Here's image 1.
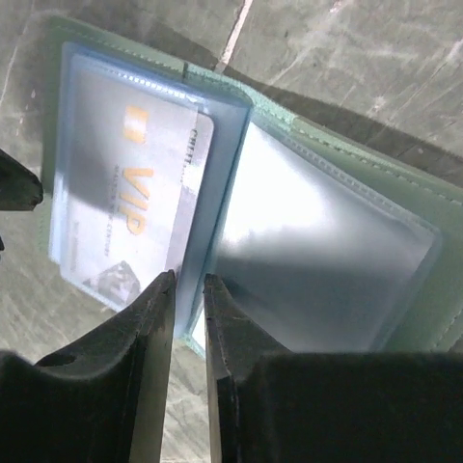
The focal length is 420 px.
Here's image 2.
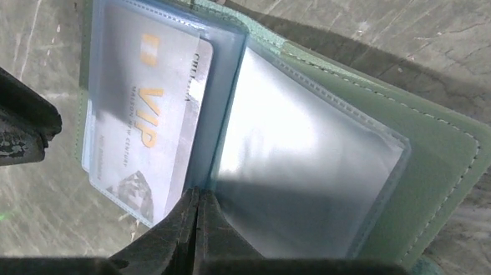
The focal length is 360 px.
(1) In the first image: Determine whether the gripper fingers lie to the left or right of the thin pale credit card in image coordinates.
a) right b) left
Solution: a
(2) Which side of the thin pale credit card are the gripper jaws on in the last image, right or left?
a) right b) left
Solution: a
